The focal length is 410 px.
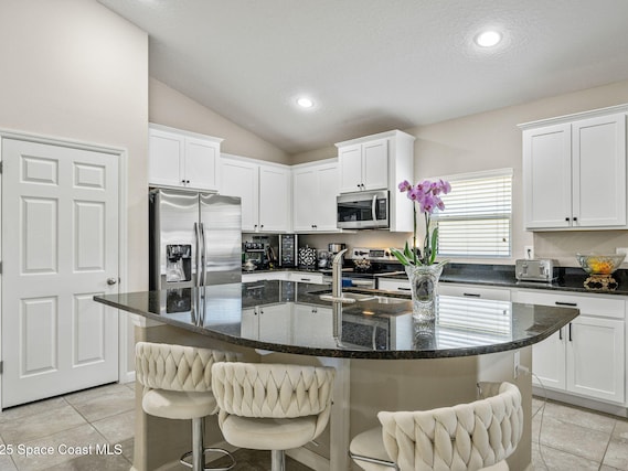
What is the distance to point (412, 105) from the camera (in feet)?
13.9

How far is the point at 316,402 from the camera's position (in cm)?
137

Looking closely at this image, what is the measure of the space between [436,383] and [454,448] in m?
0.58

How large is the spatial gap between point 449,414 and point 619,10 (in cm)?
301

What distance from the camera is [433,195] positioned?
175cm

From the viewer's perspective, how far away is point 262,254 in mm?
5762

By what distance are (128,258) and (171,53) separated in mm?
2091

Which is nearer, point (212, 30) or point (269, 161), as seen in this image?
point (212, 30)

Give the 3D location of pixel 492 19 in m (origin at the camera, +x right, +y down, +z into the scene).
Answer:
(1.28, -1.55, 2.90)

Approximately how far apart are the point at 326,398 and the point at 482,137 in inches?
140

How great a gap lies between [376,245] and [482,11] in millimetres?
2833

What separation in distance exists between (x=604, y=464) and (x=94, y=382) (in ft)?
12.4

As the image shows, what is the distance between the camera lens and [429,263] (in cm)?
178

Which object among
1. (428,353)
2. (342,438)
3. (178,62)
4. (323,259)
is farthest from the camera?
(323,259)

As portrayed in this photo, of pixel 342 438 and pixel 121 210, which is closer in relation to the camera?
pixel 342 438

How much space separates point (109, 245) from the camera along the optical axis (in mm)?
3701

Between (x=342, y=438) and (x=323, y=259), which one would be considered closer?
(x=342, y=438)

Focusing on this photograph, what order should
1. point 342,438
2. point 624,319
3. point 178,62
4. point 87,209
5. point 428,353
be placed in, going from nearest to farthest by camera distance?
1. point 428,353
2. point 342,438
3. point 624,319
4. point 87,209
5. point 178,62

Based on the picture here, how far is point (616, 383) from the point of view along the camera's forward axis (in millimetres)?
2833

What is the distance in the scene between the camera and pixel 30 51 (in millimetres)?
3279

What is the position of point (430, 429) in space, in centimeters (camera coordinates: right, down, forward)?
(30, 50, 105)

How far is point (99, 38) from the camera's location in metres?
3.64

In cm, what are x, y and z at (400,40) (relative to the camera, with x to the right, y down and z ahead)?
(71, -160, 332)
